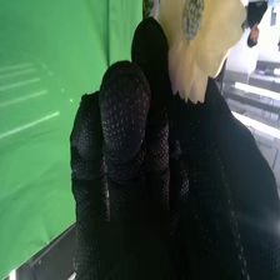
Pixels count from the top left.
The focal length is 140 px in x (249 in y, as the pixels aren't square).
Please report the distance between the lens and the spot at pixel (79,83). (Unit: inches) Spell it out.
Forty-one inches

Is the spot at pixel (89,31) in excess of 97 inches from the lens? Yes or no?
No

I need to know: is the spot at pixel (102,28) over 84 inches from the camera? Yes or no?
No

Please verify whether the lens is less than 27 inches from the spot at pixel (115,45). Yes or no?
No

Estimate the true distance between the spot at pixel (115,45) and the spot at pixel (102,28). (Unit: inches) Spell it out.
Five inches

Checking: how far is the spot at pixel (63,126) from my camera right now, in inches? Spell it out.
Forty-one inches

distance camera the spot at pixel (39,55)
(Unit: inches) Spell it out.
Thirty-four inches

